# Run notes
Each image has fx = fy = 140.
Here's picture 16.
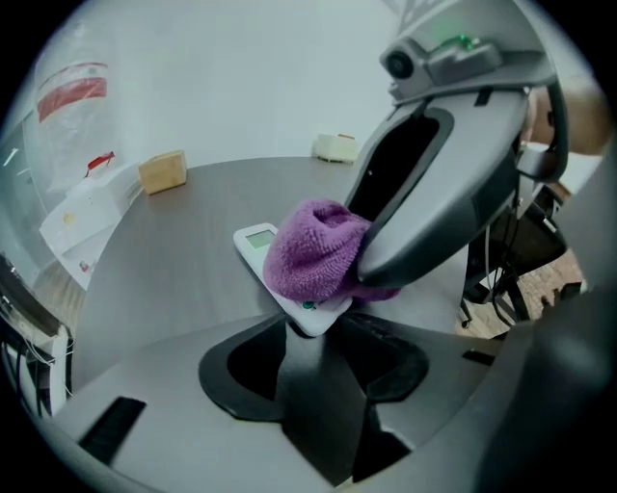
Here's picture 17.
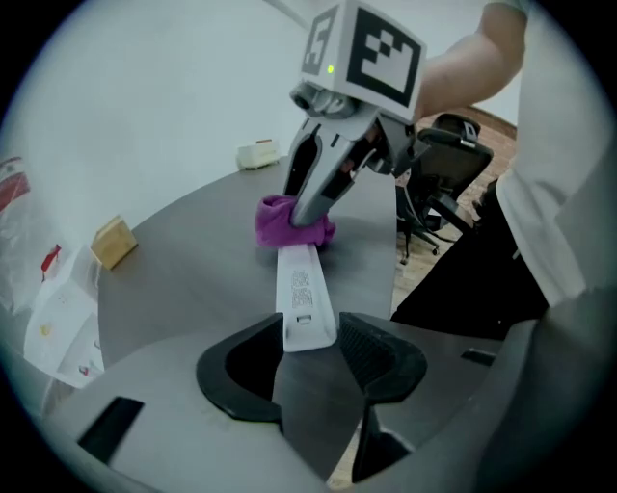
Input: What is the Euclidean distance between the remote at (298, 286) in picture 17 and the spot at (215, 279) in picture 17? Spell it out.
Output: twelve centimetres
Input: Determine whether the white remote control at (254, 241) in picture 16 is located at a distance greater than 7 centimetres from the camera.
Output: yes
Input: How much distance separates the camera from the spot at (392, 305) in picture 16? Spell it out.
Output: twelve centimetres
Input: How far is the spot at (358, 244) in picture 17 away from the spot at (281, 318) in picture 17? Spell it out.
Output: fifteen centimetres
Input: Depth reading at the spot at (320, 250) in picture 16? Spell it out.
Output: six centimetres
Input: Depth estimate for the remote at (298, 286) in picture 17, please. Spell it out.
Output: twelve centimetres
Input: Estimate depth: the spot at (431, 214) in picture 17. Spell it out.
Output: eighty-nine centimetres
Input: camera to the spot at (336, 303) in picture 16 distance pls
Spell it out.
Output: ten centimetres
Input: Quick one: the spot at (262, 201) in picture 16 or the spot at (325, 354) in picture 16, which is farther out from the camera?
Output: the spot at (262, 201) in picture 16
